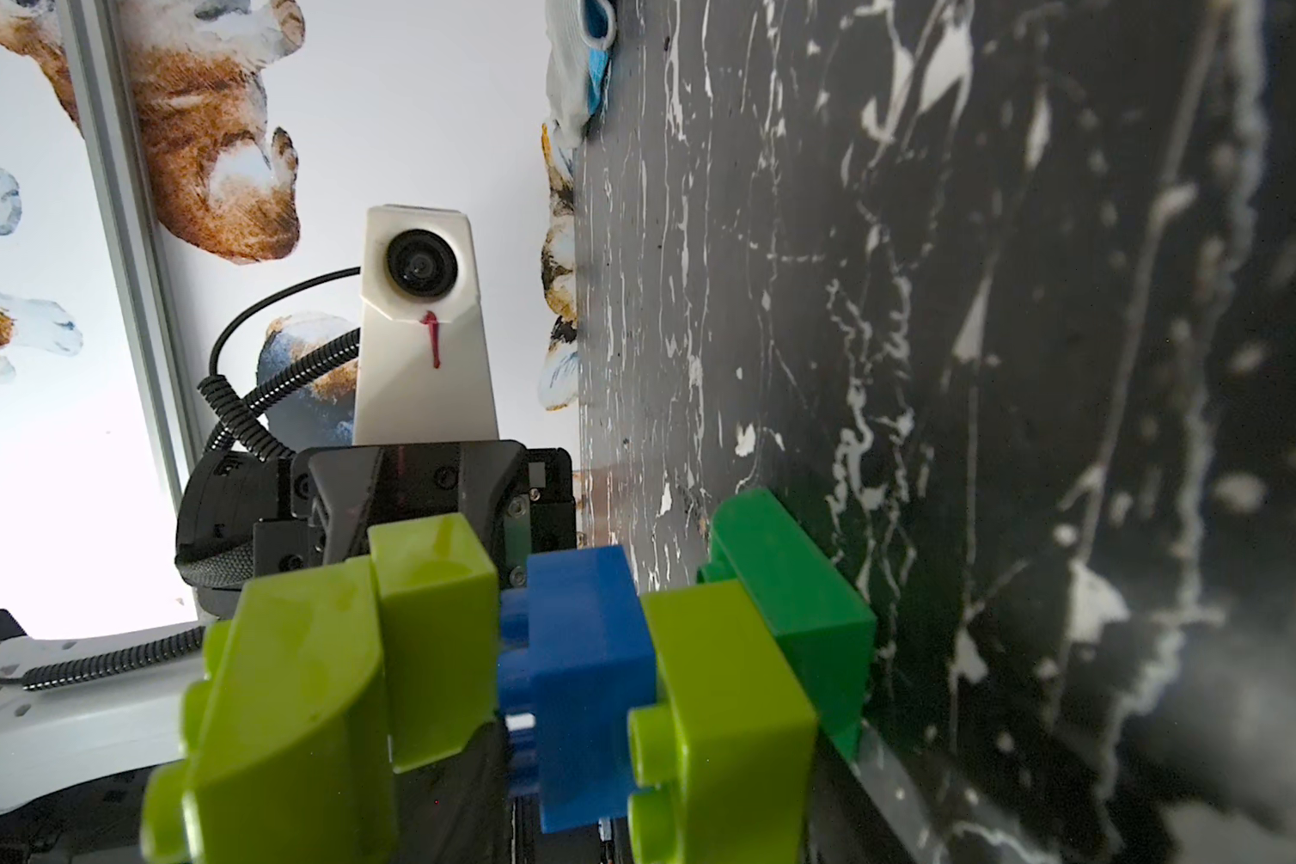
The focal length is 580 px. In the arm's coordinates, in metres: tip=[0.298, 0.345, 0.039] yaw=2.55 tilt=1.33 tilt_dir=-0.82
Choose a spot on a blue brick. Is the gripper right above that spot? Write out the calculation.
Blue brick: at (587, 659)
Spot straight below the gripper: (843, 717)
Offset right in the picture ≈ 0.004 m
Offset up in the picture ≈ 0.021 m
Picture right, in the arm's axes = (cos(yaw), sin(yaw)) = (cos(2.55), sin(2.55)) = (-0.830, 0.558)
Picture up, in the arm's axes = (-sin(yaw), cos(yaw)) = (-0.558, -0.830)
Move = offset right · picture right + offset up · picture up = 0.004 · (-0.830, 0.558) + 0.021 · (-0.558, -0.830) = (-0.015, -0.015) m
Goal = tip + move = (0.298, 0.345) + (-0.015, -0.015) = (0.283, 0.330) m
Length of the move = √((-0.015)² + (-0.015)²) = 0.021 m
Lined up (within 0.02 m)? 0.021 ≥ 0.02, so no
